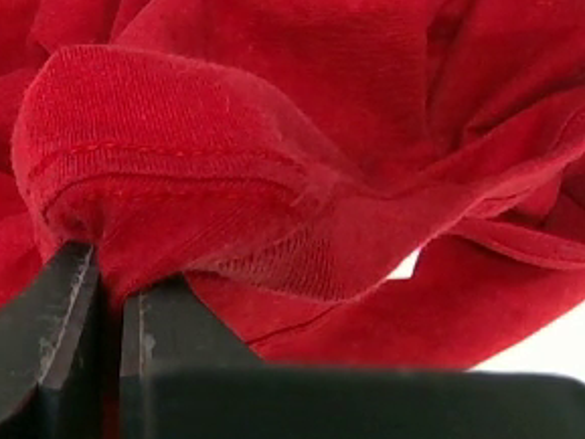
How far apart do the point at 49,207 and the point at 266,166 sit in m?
0.034

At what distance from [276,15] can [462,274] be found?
0.113 metres

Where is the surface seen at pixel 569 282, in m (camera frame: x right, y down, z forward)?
(0.093, 0.021, 0.293)

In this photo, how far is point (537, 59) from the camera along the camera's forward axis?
0.855 ft

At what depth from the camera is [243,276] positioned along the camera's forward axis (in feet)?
0.431

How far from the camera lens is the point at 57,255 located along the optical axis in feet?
0.371

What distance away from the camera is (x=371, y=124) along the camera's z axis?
249 millimetres

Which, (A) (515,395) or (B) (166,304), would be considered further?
(B) (166,304)

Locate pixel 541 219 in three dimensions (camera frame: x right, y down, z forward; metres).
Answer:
(0.082, -0.001, 0.287)

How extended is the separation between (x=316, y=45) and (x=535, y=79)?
0.249 ft

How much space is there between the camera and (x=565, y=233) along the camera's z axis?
28.9 cm

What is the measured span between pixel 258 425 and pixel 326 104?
20.8cm

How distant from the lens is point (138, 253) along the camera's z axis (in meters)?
0.113

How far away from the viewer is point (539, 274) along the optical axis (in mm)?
290

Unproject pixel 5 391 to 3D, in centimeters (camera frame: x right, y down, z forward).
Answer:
(-2.5, 1.5, 6.8)

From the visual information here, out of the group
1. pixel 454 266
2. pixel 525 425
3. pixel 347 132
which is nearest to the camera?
pixel 525 425

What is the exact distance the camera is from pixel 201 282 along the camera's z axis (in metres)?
0.123

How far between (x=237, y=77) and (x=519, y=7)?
0.495 ft

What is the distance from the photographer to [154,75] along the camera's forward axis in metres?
0.125

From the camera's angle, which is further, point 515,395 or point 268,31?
point 268,31

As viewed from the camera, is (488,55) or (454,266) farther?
(454,266)

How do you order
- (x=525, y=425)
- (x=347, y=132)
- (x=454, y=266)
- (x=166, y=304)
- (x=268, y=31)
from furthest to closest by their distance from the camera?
(x=454, y=266) > (x=347, y=132) > (x=268, y=31) > (x=166, y=304) > (x=525, y=425)

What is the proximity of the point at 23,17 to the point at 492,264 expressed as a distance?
0.177 m
